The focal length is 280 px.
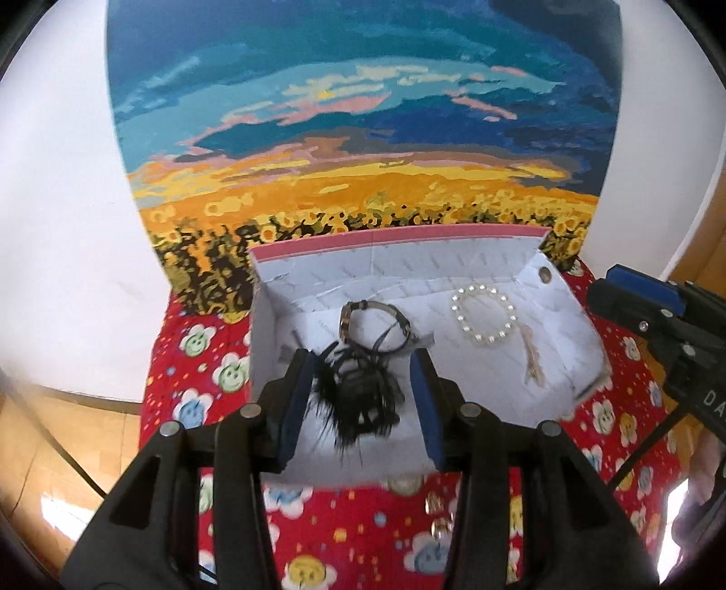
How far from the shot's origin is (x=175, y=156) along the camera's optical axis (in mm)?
156

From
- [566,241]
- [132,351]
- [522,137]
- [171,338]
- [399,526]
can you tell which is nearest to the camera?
[399,526]

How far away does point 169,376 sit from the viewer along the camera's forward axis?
21.0 cm

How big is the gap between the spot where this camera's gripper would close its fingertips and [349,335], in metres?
0.11

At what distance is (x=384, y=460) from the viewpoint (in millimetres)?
170

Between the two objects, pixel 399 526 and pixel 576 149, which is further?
pixel 576 149

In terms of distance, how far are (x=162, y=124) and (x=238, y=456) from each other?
0.21 meters

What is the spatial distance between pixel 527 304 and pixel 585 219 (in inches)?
5.49

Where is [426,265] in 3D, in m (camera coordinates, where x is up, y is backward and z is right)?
(0.022, -0.248, 0.062)

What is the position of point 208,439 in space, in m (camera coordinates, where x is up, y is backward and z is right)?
(-0.047, -0.069, -0.047)

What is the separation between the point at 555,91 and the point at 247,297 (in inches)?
13.82

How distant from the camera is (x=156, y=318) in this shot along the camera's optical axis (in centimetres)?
32.7

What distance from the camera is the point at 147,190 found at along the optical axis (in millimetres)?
166

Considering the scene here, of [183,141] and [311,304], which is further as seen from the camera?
[311,304]

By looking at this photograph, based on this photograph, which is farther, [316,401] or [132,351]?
[132,351]

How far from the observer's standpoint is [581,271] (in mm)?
305

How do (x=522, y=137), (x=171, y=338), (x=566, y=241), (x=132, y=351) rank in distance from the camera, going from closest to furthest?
(x=522, y=137) < (x=171, y=338) < (x=566, y=241) < (x=132, y=351)

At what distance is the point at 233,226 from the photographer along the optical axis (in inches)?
8.06

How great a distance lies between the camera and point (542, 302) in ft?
0.83

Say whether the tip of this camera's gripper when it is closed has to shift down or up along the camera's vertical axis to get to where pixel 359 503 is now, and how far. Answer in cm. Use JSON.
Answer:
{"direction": "down", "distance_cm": 11.3}

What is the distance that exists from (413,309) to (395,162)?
0.14m

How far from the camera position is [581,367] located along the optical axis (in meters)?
0.19

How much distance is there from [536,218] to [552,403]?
0.605ft

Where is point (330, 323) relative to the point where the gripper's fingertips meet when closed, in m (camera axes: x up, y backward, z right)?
(0.004, -0.123, -0.026)

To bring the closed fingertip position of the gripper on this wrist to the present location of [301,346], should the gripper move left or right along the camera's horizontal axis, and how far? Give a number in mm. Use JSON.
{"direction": "left", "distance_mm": 50}

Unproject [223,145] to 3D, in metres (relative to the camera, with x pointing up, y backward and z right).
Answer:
(0.101, -0.162, -0.095)

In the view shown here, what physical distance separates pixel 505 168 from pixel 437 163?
0.220 ft
